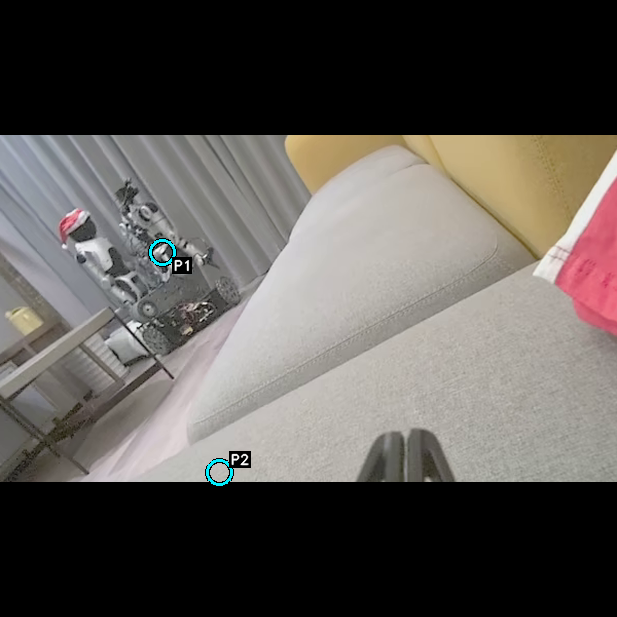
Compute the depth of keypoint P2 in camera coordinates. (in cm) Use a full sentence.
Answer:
The z-distance from the camera to keypoint P2 is 41.4 cm.
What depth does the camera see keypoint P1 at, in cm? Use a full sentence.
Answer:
The distance between the lens and keypoint P1 is 363.8 cm.
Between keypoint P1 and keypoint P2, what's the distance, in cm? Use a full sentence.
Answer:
Measured point to point, keypoint P1 and keypoint P2 are 336.8 cm apart.
